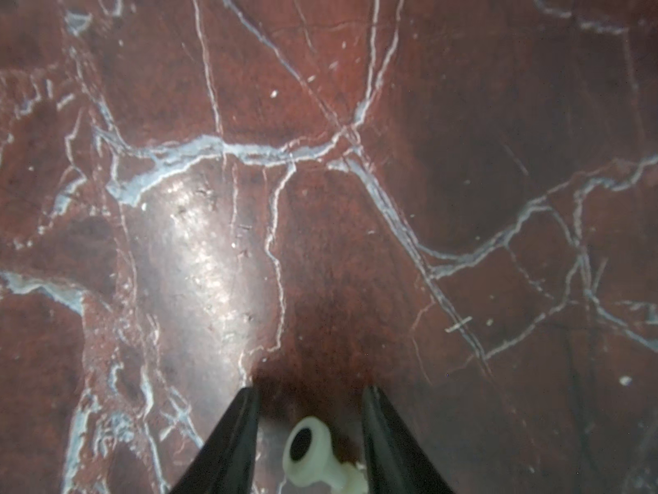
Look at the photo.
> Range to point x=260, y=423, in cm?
10.0 cm
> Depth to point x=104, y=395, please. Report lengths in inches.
3.8 in
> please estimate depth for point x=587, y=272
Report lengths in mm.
97 mm
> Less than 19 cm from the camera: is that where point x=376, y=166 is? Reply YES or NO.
YES
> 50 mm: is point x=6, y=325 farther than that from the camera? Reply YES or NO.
YES
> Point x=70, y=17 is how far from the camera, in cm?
8.1 cm
